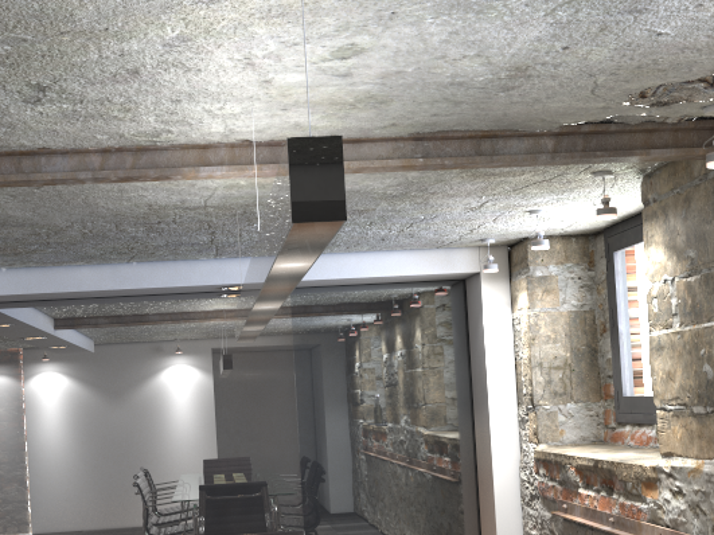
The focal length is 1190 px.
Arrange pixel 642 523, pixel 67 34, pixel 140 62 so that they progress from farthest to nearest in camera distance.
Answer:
pixel 642 523 > pixel 140 62 > pixel 67 34

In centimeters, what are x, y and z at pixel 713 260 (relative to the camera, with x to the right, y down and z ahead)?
(115, -2, 391)

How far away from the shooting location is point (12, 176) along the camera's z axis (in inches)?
133

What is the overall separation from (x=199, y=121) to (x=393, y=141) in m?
0.64

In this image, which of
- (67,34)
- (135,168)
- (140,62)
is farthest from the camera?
(135,168)

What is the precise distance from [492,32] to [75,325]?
4418 millimetres

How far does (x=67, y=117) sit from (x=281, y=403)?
3735 mm

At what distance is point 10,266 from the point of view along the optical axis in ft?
19.9

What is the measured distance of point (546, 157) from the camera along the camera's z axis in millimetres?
3592

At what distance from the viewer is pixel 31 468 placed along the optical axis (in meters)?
6.41

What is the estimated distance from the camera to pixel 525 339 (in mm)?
6147

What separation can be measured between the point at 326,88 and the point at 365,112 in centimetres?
29

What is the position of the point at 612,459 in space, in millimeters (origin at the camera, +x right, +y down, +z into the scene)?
(1052, 790, 4892)

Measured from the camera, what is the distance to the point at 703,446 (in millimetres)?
4009

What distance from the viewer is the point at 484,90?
3.08 m

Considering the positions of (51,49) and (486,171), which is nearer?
(51,49)

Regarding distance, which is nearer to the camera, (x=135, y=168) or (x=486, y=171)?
(x=135, y=168)

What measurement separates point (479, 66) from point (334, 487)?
4.11 metres

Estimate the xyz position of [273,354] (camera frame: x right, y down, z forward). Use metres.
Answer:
(-0.47, 0.49, 6.65)

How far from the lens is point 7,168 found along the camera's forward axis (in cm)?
343

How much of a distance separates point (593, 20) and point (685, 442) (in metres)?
2.07

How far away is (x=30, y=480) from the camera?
252 inches

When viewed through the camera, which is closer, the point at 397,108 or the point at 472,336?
the point at 397,108
